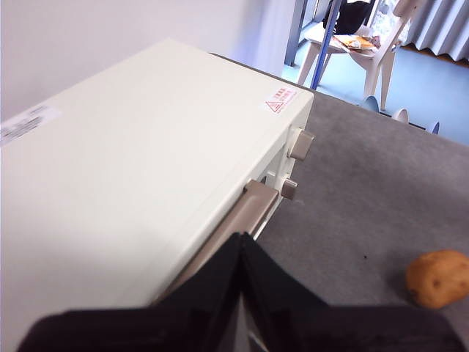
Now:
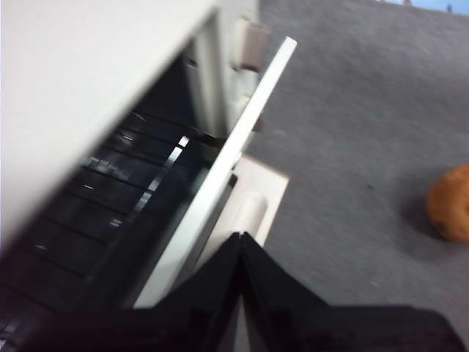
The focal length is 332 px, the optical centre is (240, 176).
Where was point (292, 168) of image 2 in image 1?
[307, 231]
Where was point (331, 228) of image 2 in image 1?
[333, 282]
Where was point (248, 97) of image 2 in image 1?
[288, 175]
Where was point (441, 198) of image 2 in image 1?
[417, 272]
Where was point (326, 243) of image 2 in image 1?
[329, 293]
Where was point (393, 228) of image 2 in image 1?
[379, 290]
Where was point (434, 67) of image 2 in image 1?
[420, 174]
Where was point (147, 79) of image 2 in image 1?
[258, 163]
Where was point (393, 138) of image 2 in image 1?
[384, 223]
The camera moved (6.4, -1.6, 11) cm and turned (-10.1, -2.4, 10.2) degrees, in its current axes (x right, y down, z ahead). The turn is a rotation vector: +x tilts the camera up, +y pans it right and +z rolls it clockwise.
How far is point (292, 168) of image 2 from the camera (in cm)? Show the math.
Same point in image 1: (307, 231)
Lens distortion: small
Without the rotation = (307, 231) rotated by (10.1, 2.4, -10.2) degrees = (324, 159)
Disparity in x = 324 − 292 = 32 px
Pixels from centre = 324 − 240 = 84 px
Depth = (focal length × move right − pixels from centre × move ahead) ÷ disparity = (332 × 6.4 − 84 × 11) ÷ 32 = (2124.8 − 924) ÷ 32 = 1200.8 ÷ 32 = 37.5 cm
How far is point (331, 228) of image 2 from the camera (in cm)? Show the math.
Same point in image 1: (333, 282)
Lens distortion: small
Without the rotation = (333, 282) rotated by (10.1, 2.4, -10.2) degrees = (357, 203)
Disparity in x = 357 − 331 = 26 px
Pixels from centre = 357 − 240 = 117 px
Depth = (focal length × move right − pixels from centre × move ahead) ÷ disparity = (332 × 6.4 − 117 × 11) ÷ 26 = (2124.8 − 1287) ÷ 26 = 837.8 ÷ 26 = 32.2 cm
